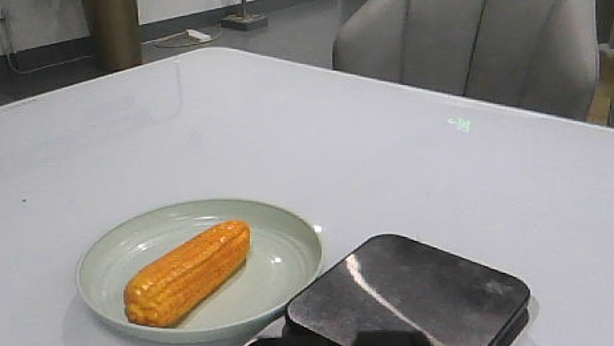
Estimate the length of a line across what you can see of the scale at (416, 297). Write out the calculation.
True span ≈ 16.9 cm
Opposite edges: (286, 307), (527, 318)
Apparent span = √((527 - 286)² + (318 - 307)²) = 241 px
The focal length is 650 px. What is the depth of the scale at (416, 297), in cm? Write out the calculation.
Depth = focal length × true span / apparent span = 650 × 16.9 / 241 = 45.6 cm
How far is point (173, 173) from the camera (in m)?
0.738
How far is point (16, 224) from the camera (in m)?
0.640
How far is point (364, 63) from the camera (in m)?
1.245
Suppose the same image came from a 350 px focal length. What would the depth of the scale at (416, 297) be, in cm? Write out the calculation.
Depth = focal length × true span / apparent span = 350 × 16.9 / 241 = 24.5 cm
